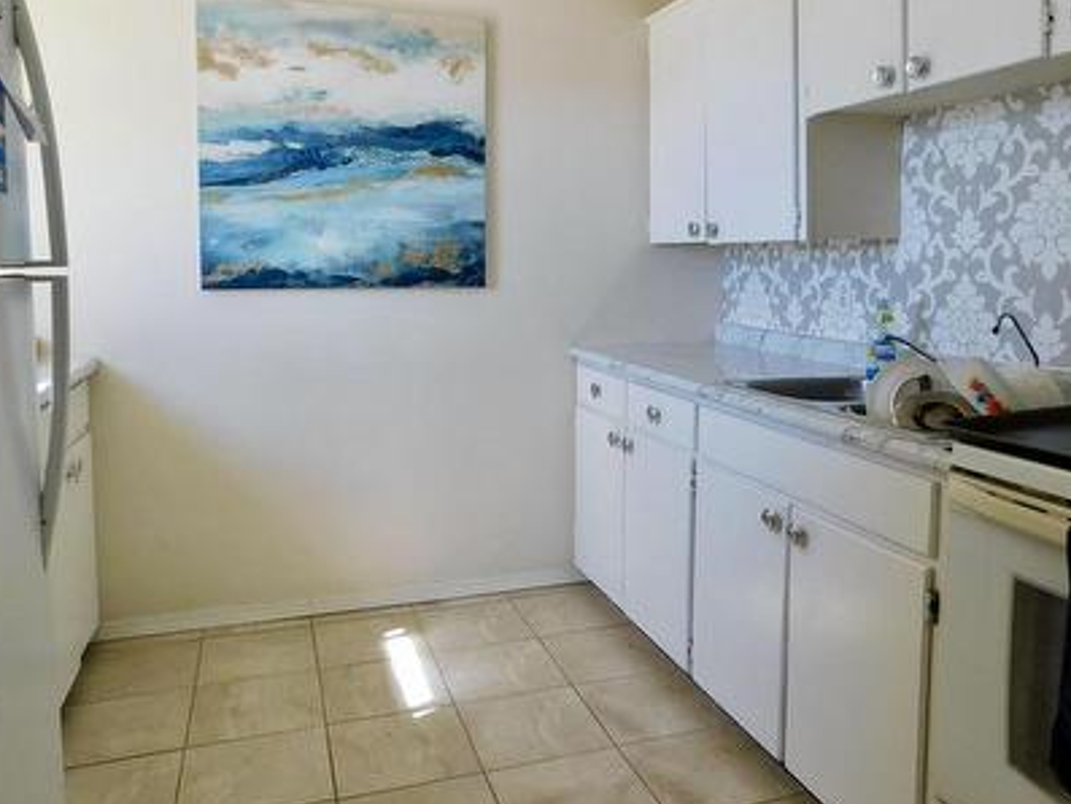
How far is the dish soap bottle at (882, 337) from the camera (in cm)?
242.8
